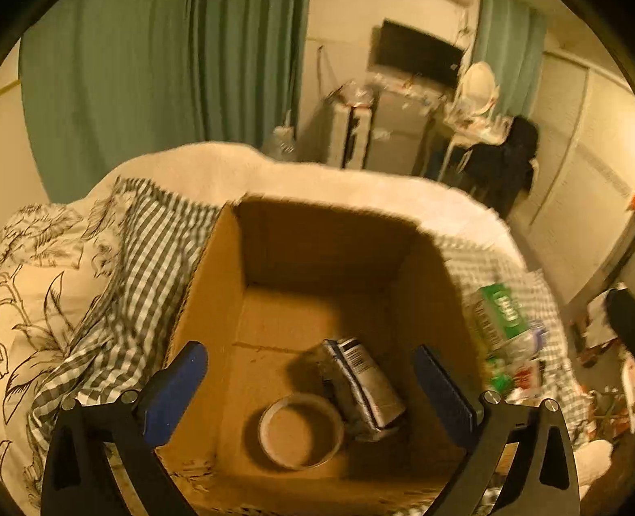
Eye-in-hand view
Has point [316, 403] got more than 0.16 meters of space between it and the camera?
Yep.

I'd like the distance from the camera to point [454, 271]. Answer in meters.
The camera is 0.396 meters from point [454, 271].

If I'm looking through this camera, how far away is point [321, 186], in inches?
Depth: 21.4 inches.

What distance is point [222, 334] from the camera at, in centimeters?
23.5 centimeters.

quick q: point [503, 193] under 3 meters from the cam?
Yep.

